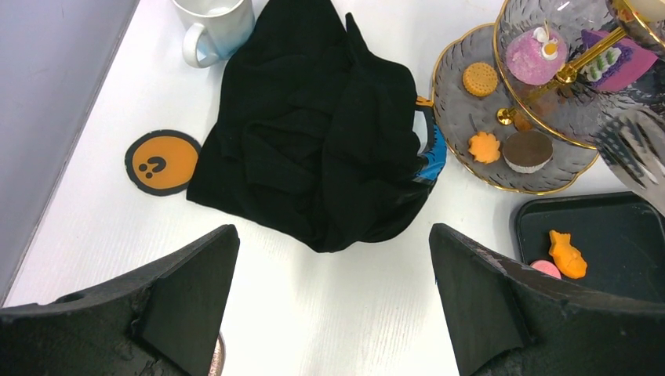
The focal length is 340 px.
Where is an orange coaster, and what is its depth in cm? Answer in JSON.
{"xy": [162, 154], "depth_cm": 40.4}
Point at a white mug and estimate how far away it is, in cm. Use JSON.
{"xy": [218, 19], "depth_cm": 36.5}
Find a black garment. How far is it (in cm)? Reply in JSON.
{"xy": [308, 166], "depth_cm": 37.4}
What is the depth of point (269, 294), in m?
0.384
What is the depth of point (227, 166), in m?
0.385
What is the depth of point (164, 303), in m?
0.084
